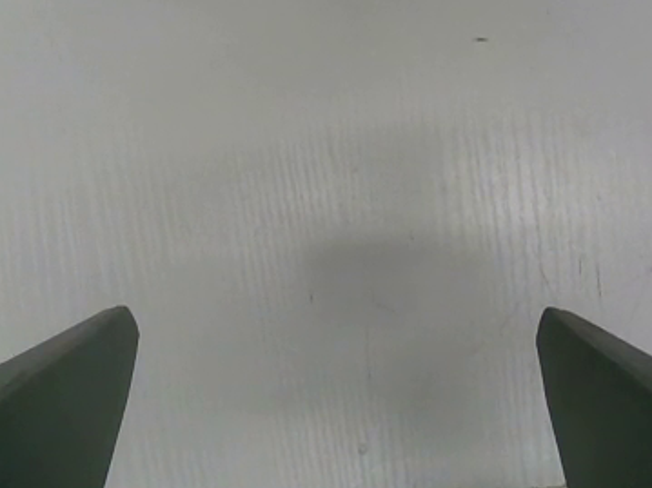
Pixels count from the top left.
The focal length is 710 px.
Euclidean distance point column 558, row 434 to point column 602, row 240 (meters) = 0.156
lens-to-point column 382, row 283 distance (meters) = 0.288
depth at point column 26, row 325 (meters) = 0.307
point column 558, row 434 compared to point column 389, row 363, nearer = point column 558, row 434
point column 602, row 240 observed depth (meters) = 0.278
